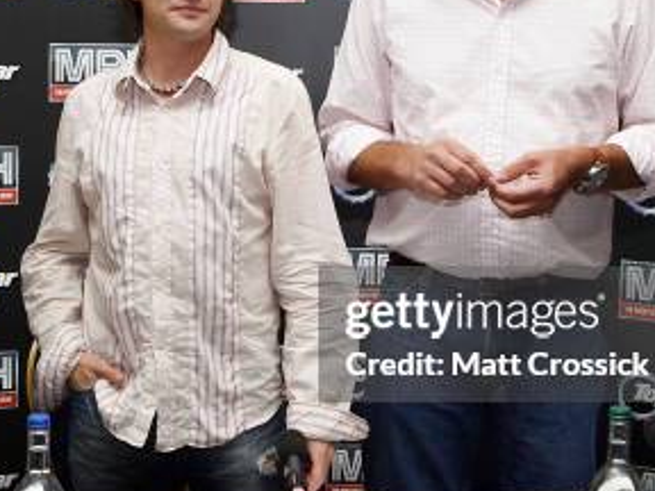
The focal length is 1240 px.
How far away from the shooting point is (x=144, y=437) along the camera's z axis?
2.37m

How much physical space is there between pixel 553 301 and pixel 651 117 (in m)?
0.43

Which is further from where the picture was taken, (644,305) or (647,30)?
(644,305)

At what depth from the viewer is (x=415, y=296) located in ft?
8.68

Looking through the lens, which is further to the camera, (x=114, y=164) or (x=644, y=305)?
(x=644, y=305)

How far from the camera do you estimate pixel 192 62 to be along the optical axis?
97.1 inches

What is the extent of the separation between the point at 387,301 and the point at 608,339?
17.8 inches

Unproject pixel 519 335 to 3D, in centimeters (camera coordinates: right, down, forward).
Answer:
(39, 18, 261)

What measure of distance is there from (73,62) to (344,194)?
99cm

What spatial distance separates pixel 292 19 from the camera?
393 cm

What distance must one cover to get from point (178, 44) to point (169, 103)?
0.40 feet

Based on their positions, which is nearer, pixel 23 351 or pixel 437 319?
pixel 437 319

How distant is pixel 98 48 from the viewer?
3805 millimetres

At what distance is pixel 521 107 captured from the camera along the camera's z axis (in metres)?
2.57

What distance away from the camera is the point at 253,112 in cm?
240

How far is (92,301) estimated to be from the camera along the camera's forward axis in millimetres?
2473

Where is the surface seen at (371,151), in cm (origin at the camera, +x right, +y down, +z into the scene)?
(9, -19, 257)

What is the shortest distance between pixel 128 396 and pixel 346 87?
33.1 inches

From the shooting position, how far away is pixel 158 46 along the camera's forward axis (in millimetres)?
2452

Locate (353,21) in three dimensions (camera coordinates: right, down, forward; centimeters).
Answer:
(6, -49, 273)

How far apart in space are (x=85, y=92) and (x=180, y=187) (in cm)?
32
